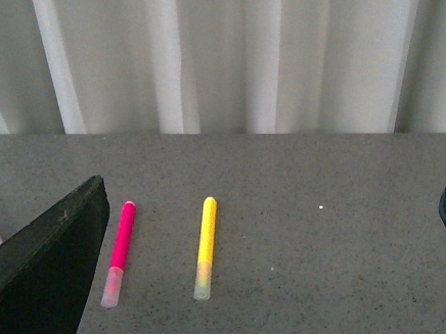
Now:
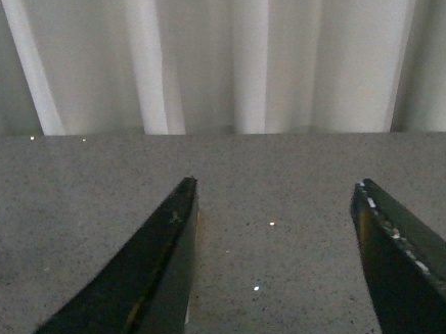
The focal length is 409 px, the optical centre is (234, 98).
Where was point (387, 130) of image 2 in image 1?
[391, 130]
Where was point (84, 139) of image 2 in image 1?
[104, 137]
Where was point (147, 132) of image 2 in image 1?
[164, 131]
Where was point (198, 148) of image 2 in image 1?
[213, 146]
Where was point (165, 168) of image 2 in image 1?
[182, 163]
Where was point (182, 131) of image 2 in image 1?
[197, 130]
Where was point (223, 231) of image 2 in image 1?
[239, 219]
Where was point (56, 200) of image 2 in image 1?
hidden
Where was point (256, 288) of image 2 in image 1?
[271, 269]
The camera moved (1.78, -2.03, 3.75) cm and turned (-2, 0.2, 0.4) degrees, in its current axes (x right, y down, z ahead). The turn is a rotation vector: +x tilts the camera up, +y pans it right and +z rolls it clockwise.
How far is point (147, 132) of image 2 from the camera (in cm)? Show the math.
In image 1: (164, 131)
Lens distortion: small
With the camera's turn undone = (164, 131) rotated by (2, -0.2, -0.4) degrees = (163, 117)
Parallax in x = 163 − 147 = 16 px
Pixels from centre = 163 − 234 = -71 px
Depth = (focal length × move right − pixels from centre × move ahead) ÷ parallax = (409 × 1.78 − (-71) × 3.75) ÷ 16 = (728.02 − (-266.25)) ÷ 16 = 994.27 ÷ 16 = 62.1 cm
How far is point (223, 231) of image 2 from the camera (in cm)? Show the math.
In image 1: (239, 219)
Lens distortion: small
With the camera's turn undone = (239, 219) rotated by (2, -0.2, -0.4) degrees = (238, 204)
Parallax in y = 204 − 231 = -27 px
Pixels from centre = 204 − 98 = 106 px
Depth = (focal length × move down − pixels from centre × move ahead) ÷ parallax = (409 × (-2.03) − 106 × 3.75) ÷ (-27) = (-830.27 − 397.5) ÷ (-27) = -1227.77 ÷ (-27) = 45.5 cm
